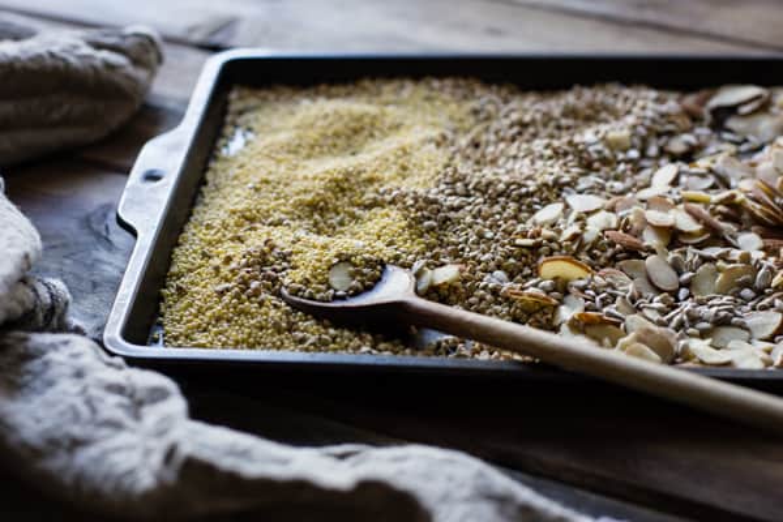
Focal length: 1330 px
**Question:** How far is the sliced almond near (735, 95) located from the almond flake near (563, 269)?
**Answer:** about 12.9 centimeters

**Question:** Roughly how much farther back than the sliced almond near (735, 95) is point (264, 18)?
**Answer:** about 8.8 centimeters

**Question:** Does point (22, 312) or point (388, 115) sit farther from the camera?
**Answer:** point (388, 115)

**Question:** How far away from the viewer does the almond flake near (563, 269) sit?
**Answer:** about 43.5 centimeters

